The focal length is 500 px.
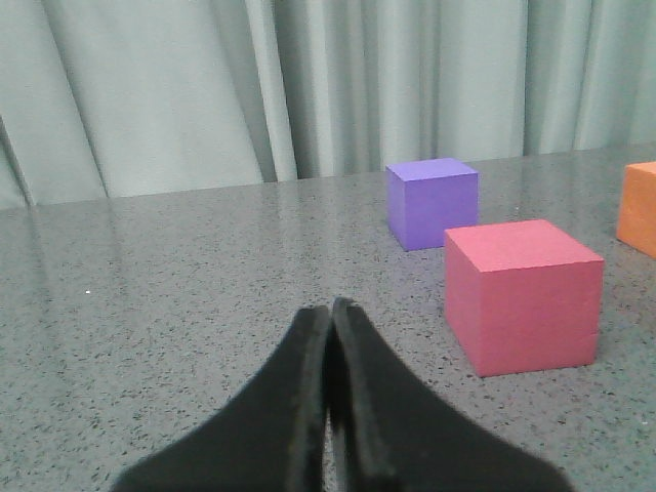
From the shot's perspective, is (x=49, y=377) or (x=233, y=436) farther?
(x=49, y=377)

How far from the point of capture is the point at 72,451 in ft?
0.754

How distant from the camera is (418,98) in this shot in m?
0.654

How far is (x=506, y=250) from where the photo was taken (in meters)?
0.255

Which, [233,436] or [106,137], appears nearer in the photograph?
[233,436]

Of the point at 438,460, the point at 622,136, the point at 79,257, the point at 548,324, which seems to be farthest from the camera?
the point at 622,136

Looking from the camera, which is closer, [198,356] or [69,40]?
[198,356]

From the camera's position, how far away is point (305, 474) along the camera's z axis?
63 mm

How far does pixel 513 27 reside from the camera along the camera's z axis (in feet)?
2.029

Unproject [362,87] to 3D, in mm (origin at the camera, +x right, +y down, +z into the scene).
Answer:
(44, -177, 657)

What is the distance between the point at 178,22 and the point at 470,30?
352 millimetres

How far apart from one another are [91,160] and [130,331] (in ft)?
1.217

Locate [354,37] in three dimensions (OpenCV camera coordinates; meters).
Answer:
(0.032, -0.234, 0.635)

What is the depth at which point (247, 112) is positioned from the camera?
2.097 feet

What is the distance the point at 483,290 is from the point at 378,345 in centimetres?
15.7

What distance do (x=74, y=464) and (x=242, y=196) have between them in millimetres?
406

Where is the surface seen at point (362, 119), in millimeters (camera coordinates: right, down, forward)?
(45, -138, 670)

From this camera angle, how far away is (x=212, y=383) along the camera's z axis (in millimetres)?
267

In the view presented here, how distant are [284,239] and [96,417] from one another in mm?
236

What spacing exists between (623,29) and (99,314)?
2.233 ft

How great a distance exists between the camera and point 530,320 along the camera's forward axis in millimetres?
246

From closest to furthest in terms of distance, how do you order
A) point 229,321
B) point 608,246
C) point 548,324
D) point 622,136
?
1. point 548,324
2. point 229,321
3. point 608,246
4. point 622,136

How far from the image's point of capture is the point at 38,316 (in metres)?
0.356
